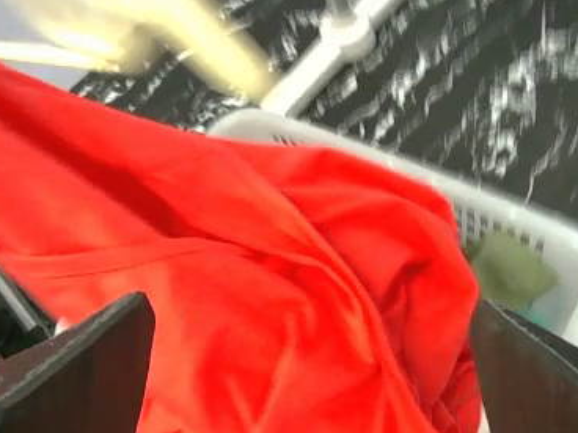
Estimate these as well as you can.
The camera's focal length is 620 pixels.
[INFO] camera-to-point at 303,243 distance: 32.4 cm
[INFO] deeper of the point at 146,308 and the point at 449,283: The point at 449,283
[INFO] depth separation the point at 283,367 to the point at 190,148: 6.2 cm
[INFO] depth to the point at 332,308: 29.9 cm
